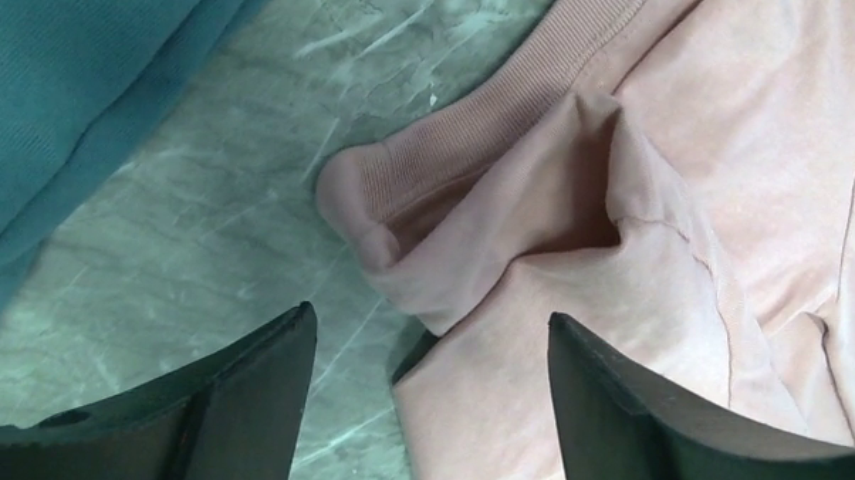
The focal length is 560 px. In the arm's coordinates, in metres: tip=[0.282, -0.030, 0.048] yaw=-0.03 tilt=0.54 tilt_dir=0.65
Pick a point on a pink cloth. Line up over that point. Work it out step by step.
Pink cloth: pixel (740, 71)
Going straight down, the gripper lands at: (416, 301)
Gap right in the picture ≈ 0.130 m
Gap up in the picture ≈ 0.048 m
Picture right, in the arm's axes = (cos(yaw), sin(yaw)) = (cos(-0.03), sin(-0.03)) = (1.000, -0.030)
Picture up, in the arm's axes = (-sin(yaw), cos(yaw)) = (0.030, 1.000)
Move = gap right * picture right + gap up * picture up = 0.130 * (1.000, -0.030) + 0.048 * (0.030, 1.000) = (0.131, 0.044) m
Goal = tip + move = (0.282, -0.030) + (0.131, 0.044) = (0.413, 0.014) m
Length of the move = sqrt(0.131^2 + 0.044^2) = 0.138 m
Lined up before the move (within 0.02 m)? 0.138 >= 0.02, so no
